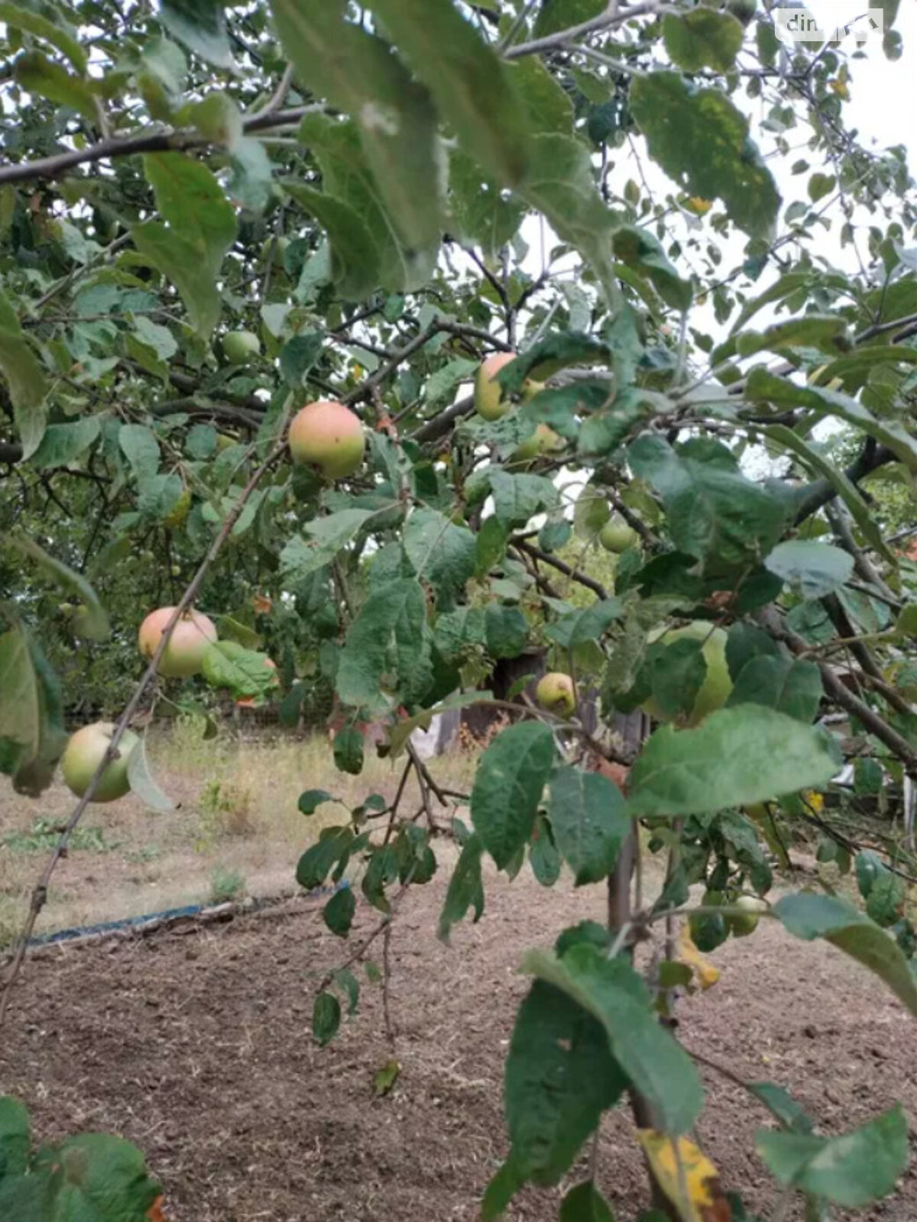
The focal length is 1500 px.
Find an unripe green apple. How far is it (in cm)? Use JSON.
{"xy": [714, 670], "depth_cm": 95.0}
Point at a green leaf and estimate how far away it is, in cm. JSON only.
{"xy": [727, 763], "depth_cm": 65.2}
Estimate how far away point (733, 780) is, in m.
0.646
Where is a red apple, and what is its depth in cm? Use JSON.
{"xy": [179, 641], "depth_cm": 109.0}
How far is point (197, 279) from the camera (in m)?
0.741
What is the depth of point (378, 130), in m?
0.577
